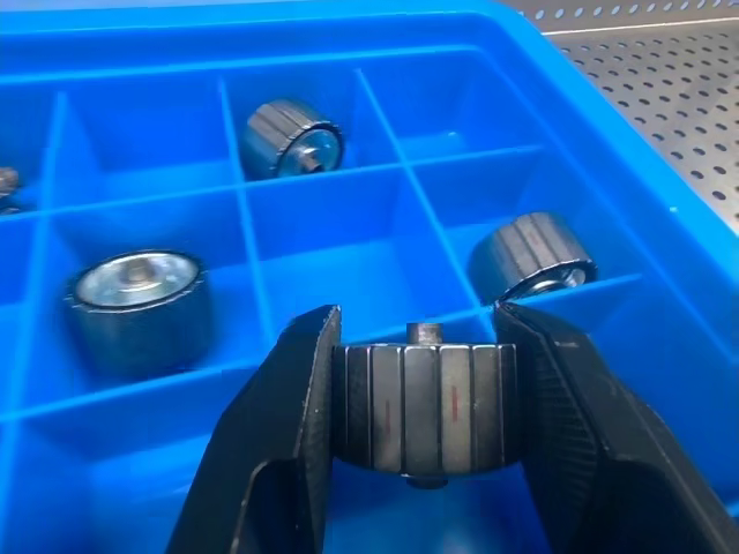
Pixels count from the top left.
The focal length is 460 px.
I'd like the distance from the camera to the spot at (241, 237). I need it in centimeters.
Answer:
14.3 centimeters
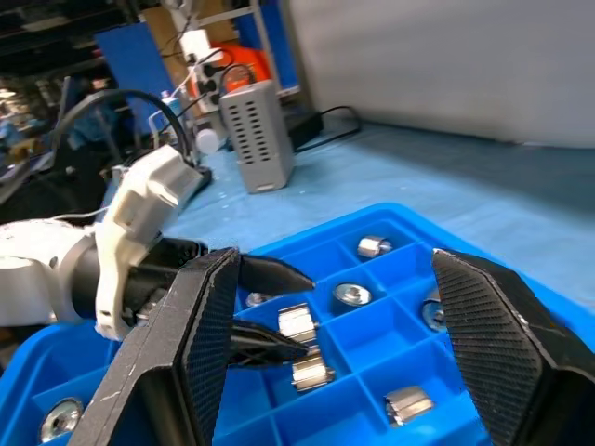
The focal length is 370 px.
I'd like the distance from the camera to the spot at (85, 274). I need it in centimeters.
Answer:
21.6 centimeters
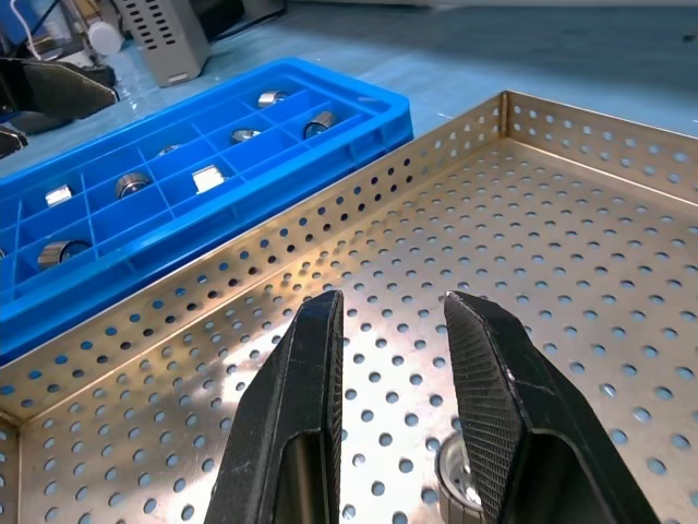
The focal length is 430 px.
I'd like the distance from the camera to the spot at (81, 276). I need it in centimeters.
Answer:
25.0 centimeters
